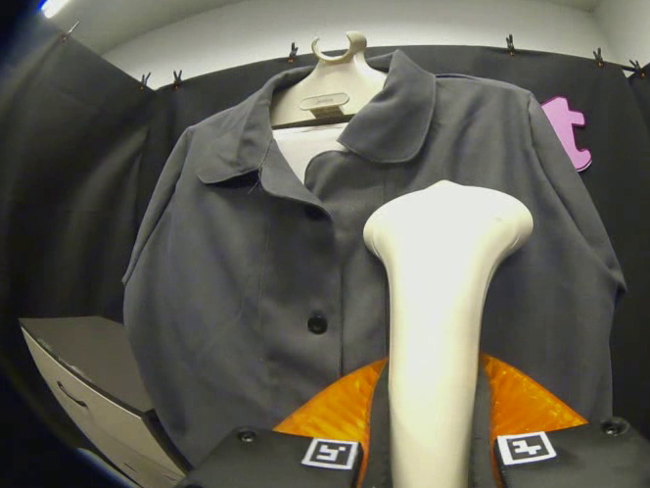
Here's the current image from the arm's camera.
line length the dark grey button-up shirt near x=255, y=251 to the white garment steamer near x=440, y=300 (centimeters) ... 17.4
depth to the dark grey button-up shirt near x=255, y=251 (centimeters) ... 26.0
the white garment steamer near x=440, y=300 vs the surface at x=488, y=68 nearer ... white garment steamer near x=440, y=300
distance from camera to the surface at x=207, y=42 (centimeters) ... 170.6
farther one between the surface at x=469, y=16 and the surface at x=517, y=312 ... surface at x=469, y=16
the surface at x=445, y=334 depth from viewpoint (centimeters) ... 11.2
